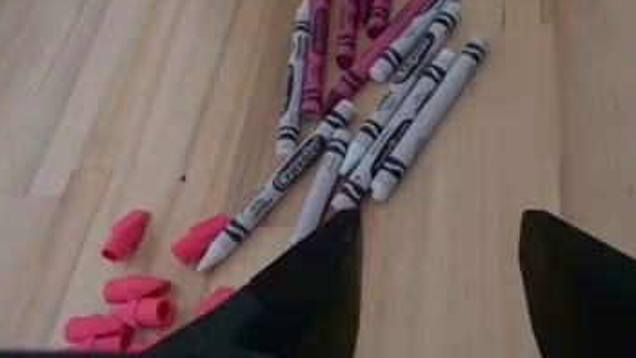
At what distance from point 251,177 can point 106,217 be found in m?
0.072

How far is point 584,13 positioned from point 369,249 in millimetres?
133

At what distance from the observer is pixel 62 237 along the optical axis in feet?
0.936

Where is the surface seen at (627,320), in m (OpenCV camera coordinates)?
(0.036, 0.017, 0.066)

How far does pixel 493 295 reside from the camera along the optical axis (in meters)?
0.196

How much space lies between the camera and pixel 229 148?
0.272m

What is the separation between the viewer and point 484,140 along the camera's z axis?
22.3cm

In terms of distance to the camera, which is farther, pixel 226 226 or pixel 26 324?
pixel 26 324

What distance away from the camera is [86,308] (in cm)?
26.0

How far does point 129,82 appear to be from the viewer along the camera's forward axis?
0.320 meters

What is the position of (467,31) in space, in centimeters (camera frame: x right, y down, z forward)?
(6.6, -6.5, 25.0)

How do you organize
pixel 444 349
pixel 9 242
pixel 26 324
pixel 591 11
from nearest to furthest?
pixel 444 349
pixel 591 11
pixel 26 324
pixel 9 242

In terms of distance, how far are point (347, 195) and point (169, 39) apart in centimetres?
15.5

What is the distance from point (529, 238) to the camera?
0.325 feet

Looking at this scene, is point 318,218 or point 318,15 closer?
point 318,218

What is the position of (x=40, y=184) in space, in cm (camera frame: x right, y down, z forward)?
(-13.4, 0.2, 30.8)

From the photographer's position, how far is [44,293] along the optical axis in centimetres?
27.3

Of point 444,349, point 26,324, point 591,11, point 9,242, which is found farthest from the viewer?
point 9,242

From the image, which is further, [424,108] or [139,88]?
[139,88]

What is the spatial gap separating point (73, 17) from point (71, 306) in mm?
190

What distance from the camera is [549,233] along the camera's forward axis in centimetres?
9.1

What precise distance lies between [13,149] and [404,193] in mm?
218
